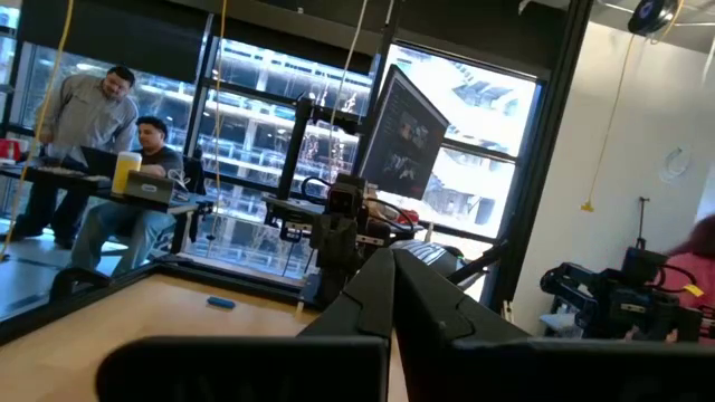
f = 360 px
Work out how far point column 201, row 284 is from the camera's viewpoint.
Options: 0.76 m | 2.62 m | 0.41 m | 1.41 m
0.76 m

Which object has the greater depth, the desk at column 124, row 193 or point column 254, row 303?
Options: the desk at column 124, row 193 | point column 254, row 303
the desk at column 124, row 193

Depth comparison between point column 489, row 114 and point column 139, row 217: which is farther?
Options: point column 489, row 114 | point column 139, row 217
point column 489, row 114

depth from camera for point column 192, row 61
Options: 1.00 m | 2.07 m | 1.43 m | 2.98 m
2.98 m

Now find how far point column 565, row 164 is from the desk at column 124, row 193.
Options: 2.87 m | 1.45 m
2.87 m

Estimate the camera's range to point column 565, row 164.
Options: 7.74 m | 2.71 m | 4.58 m
2.71 m

What's the range from the camera to point column 555, row 193?
Options: 1.34 m | 0.66 m | 0.32 m | 2.73 m
2.73 m

I'd like to know the distance between point column 555, row 193 and point column 254, row 303.
Options: 4.60 m | 13.99 m | 2.64 m | 8.03 m
2.64 m

